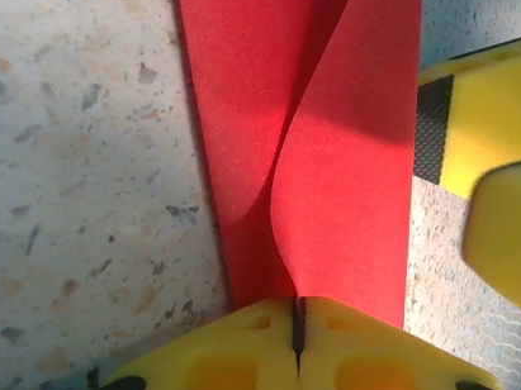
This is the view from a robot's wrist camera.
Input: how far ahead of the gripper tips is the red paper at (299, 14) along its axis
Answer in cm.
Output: 2.2
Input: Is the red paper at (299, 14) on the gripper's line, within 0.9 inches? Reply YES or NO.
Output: NO
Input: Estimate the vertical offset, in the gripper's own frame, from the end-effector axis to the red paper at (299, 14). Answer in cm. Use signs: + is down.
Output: -5.3
